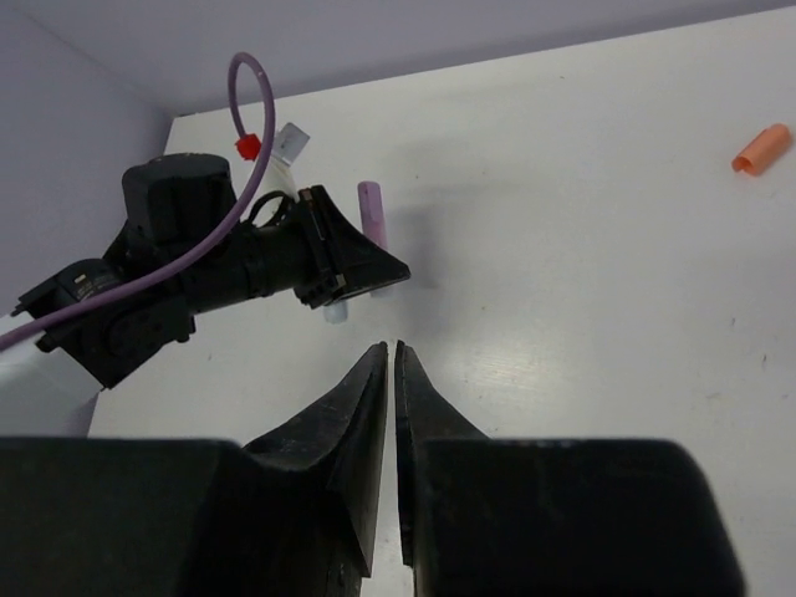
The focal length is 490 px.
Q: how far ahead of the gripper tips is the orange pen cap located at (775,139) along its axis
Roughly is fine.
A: ~28 cm.
